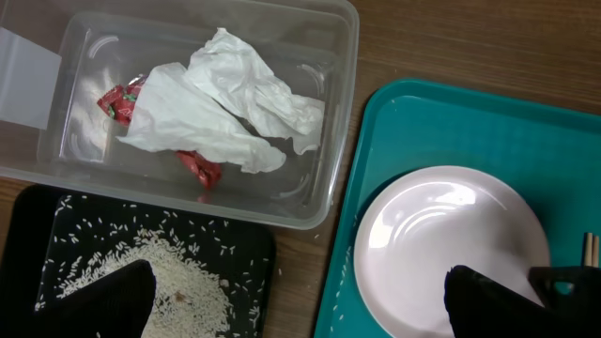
Query: Check the distance from my fingertips to the crumpled napkin at (224, 115).
Result: 24.2 cm
Query: How far do the arm's fingertips sit from the black tray at (27, 216)?
Result: 38.1 cm
